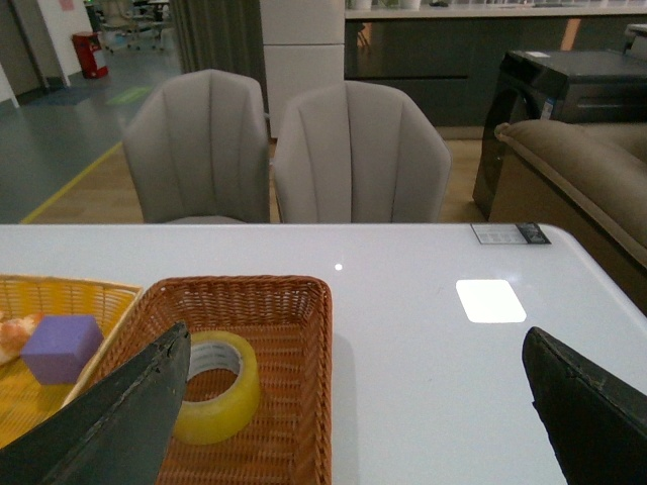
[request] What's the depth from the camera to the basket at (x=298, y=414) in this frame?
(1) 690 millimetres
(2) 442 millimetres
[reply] (2)
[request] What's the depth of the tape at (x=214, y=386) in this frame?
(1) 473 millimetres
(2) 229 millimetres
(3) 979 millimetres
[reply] (1)
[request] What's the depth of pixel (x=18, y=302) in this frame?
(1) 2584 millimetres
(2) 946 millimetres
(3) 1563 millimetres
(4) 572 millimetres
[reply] (4)
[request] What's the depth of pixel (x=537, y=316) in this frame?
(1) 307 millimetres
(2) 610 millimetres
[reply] (2)
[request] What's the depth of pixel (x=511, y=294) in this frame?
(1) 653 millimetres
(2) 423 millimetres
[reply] (1)
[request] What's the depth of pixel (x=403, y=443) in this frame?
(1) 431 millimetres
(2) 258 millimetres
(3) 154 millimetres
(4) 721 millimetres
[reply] (1)
